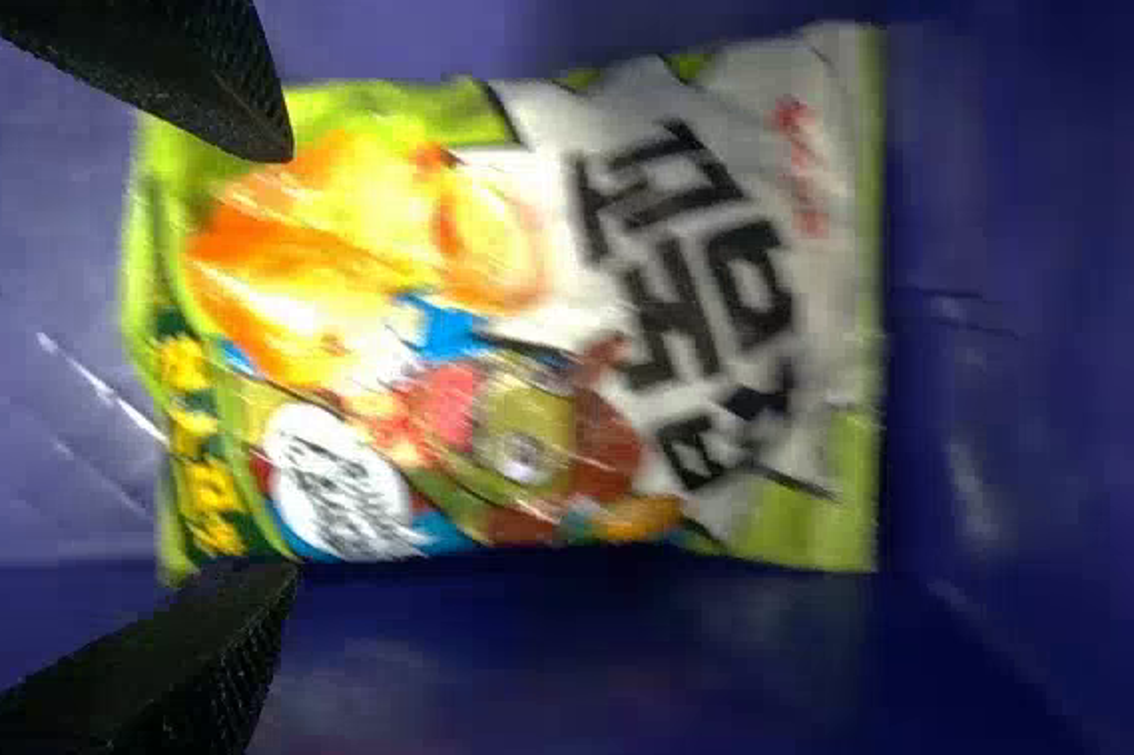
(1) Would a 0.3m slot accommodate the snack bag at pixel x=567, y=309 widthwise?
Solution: yes
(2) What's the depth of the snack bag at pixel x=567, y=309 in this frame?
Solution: Roughly 8.6in from the viewpoint.
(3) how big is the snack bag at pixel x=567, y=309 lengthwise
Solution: Looks like 8.9in.
